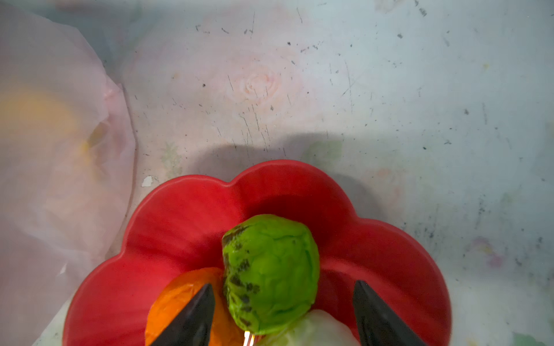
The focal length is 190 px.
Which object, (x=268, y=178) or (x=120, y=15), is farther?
(x=120, y=15)

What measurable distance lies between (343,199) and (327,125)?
8.5cm

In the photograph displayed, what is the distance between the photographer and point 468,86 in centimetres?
17.9

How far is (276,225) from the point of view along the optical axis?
122 millimetres

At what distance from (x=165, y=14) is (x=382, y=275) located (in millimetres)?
318

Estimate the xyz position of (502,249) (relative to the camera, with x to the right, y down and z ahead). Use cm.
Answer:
(18.4, 5.4, 16.1)

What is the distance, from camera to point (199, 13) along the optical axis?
0.694 ft

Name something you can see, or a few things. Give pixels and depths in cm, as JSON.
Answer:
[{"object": "green fruit", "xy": [271, 276], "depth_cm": 10.6}]

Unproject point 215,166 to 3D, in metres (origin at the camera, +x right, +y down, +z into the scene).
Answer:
(-0.064, -0.012, 0.189)

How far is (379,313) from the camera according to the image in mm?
71

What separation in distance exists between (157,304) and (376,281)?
0.496ft

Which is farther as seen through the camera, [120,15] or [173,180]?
[120,15]

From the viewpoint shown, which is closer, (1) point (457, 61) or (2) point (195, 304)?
(2) point (195, 304)

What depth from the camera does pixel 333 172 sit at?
0.18 meters

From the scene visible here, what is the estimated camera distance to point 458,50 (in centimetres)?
18.4

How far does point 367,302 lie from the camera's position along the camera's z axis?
0.08 metres

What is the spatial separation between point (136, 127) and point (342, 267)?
0.772 ft

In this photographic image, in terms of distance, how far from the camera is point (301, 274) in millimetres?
110
